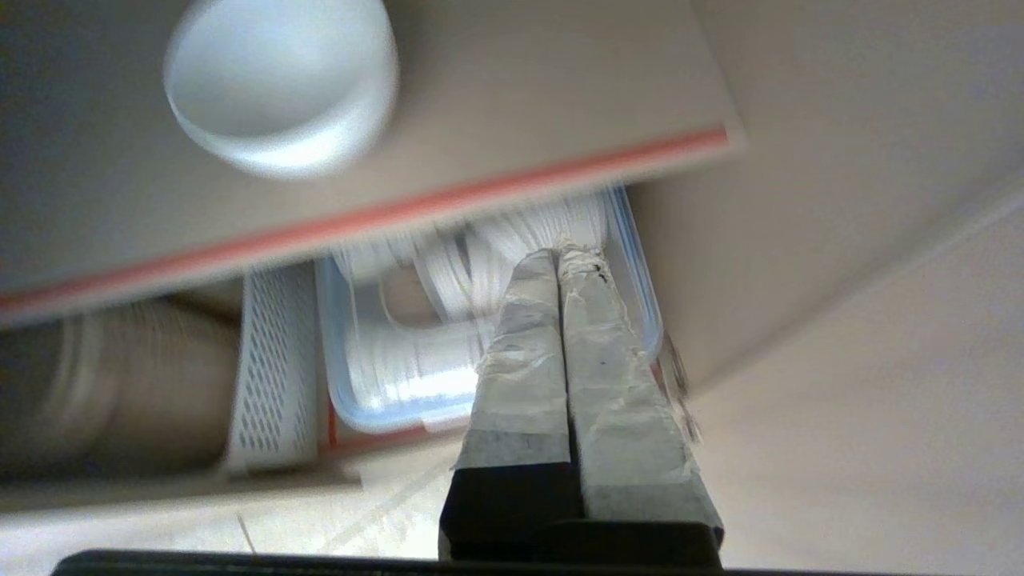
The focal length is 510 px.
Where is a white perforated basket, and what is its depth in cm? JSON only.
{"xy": [272, 441], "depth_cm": 54.6}
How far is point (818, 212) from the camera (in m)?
0.230
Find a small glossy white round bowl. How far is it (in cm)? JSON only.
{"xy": [278, 65], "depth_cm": 31.3}
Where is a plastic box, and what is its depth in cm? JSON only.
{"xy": [400, 366], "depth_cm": 47.3}
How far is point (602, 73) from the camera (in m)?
0.312
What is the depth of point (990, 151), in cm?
14.3
